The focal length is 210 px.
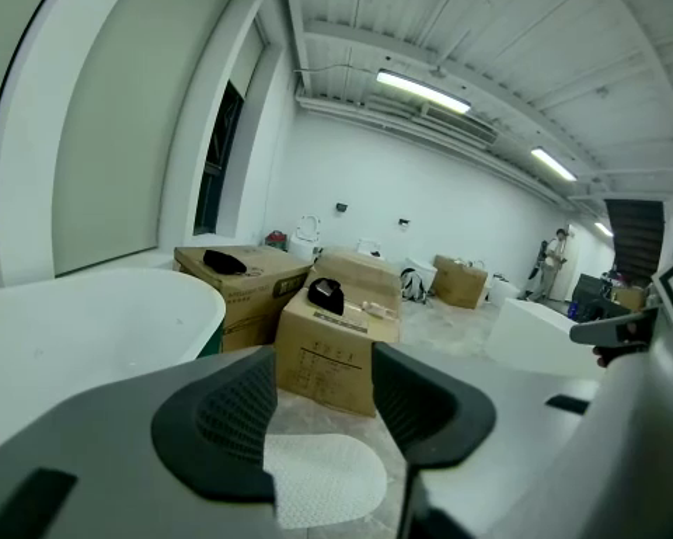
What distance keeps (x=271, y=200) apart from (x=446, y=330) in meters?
2.87

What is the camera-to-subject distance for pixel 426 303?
9.806 feet

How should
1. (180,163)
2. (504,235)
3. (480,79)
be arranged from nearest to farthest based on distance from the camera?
1. (180,163)
2. (480,79)
3. (504,235)

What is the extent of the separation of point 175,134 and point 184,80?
1.169 ft

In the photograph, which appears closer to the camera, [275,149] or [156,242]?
[156,242]

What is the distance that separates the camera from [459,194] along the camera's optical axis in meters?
3.50

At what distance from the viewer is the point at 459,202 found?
3.54 meters

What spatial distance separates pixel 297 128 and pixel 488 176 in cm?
372.7

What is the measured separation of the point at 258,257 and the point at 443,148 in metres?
3.73

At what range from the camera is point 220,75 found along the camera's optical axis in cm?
87.8

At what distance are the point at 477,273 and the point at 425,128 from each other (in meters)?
2.42

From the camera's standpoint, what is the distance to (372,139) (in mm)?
3166

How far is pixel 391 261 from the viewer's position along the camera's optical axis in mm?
3731

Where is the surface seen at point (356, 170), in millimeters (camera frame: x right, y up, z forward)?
(352, 1647, 3283)

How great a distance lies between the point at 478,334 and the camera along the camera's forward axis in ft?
7.46

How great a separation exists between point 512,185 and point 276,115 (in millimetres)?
4663

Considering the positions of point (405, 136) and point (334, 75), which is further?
point (405, 136)

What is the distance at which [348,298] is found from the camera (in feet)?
3.90

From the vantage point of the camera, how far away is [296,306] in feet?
3.14

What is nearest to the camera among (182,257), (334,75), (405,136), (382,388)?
(382,388)

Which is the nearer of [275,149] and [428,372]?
[428,372]

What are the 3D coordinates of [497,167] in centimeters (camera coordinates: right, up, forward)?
(297.2, 178.1, 309.1)

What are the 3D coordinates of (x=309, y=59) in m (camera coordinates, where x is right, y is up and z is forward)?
(-0.319, 2.656, 1.923)
